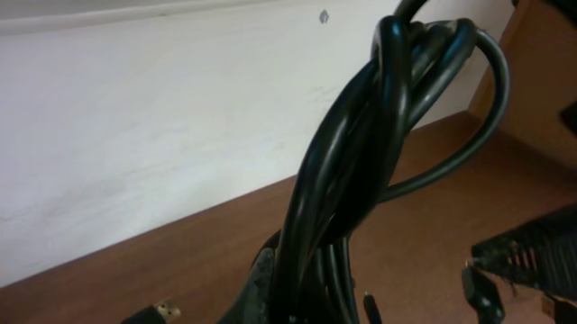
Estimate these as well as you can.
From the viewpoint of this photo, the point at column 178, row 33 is 376 mm away.
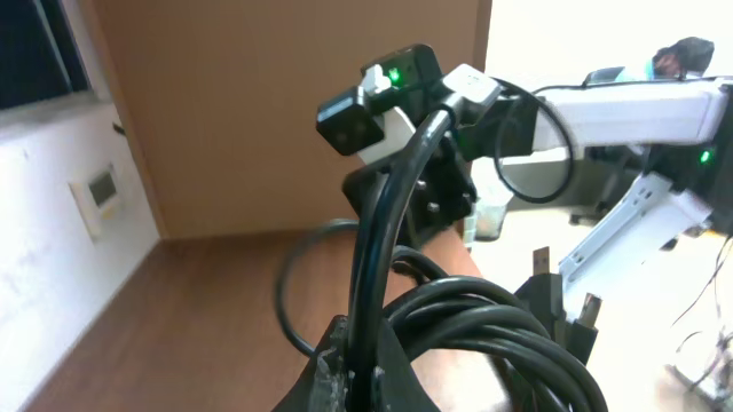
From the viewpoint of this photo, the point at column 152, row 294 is 796 mm away.
